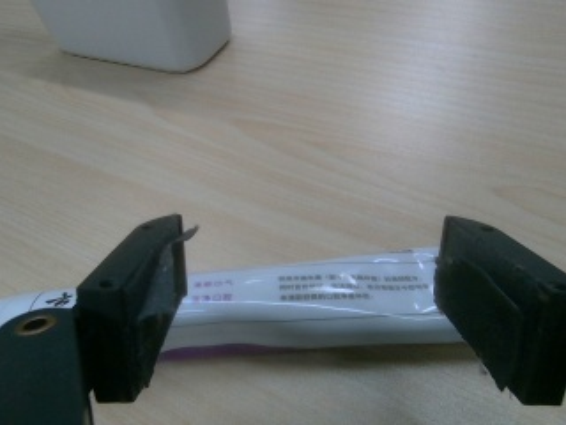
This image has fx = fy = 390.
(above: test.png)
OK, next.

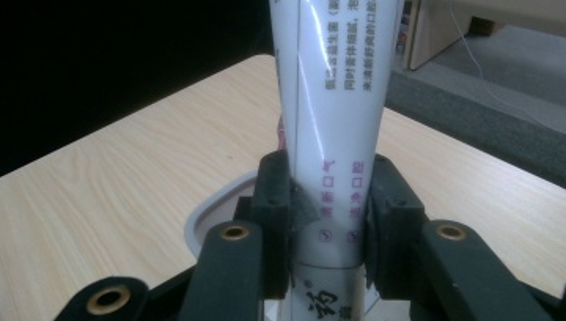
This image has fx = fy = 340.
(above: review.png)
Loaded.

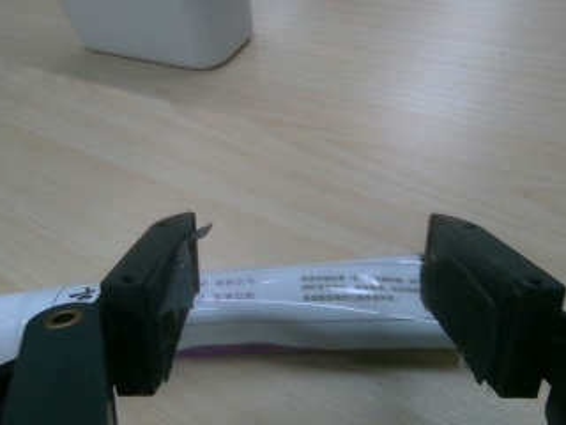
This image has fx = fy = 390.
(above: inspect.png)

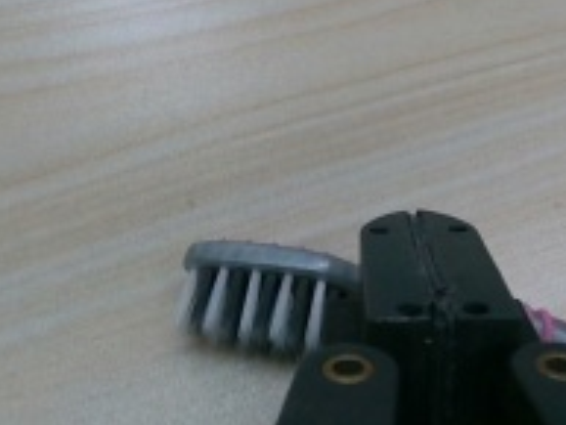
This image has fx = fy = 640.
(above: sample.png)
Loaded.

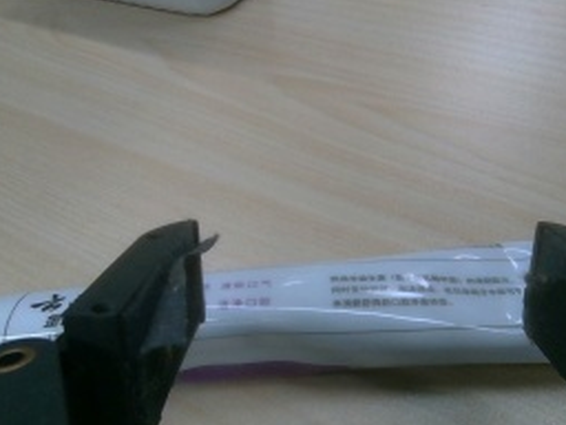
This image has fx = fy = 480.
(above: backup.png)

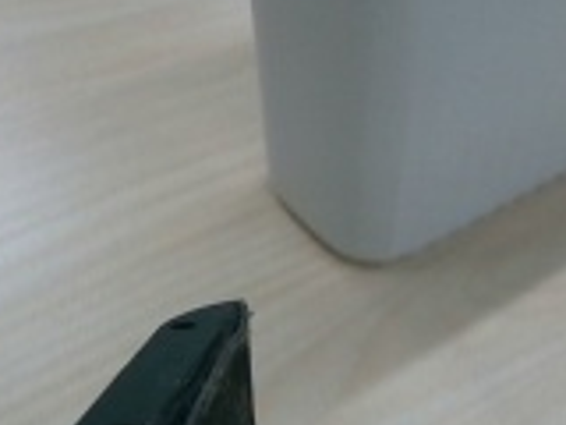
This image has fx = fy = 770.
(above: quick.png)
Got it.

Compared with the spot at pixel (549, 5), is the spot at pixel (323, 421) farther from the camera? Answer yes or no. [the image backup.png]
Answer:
No
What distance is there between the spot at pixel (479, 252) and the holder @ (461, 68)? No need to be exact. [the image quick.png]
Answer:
73mm
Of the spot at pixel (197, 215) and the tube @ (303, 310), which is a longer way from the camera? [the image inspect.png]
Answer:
The spot at pixel (197, 215)
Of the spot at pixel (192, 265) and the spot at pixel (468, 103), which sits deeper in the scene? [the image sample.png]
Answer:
The spot at pixel (468, 103)
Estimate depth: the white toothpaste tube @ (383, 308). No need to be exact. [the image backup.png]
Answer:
128mm
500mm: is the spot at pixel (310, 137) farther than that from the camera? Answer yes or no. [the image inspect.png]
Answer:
No
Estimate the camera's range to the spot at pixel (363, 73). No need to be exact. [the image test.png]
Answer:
257mm
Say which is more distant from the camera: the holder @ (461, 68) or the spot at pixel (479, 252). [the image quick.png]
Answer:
The spot at pixel (479, 252)
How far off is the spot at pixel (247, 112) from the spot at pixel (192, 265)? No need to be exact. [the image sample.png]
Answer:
43mm
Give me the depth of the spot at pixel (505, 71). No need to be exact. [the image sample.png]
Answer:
148mm
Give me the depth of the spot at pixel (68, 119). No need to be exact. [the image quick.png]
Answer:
323mm
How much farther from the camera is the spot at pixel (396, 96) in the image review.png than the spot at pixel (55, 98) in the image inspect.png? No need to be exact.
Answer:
1316mm
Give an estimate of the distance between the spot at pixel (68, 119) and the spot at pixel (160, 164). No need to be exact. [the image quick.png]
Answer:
47mm
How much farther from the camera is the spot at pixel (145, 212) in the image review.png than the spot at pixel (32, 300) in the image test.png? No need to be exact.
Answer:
231mm
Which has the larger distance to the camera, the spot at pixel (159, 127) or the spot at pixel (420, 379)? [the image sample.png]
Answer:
The spot at pixel (159, 127)
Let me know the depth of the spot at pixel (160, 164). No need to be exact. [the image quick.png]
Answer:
301mm
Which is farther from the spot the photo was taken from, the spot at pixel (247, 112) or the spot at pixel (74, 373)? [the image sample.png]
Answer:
The spot at pixel (247, 112)
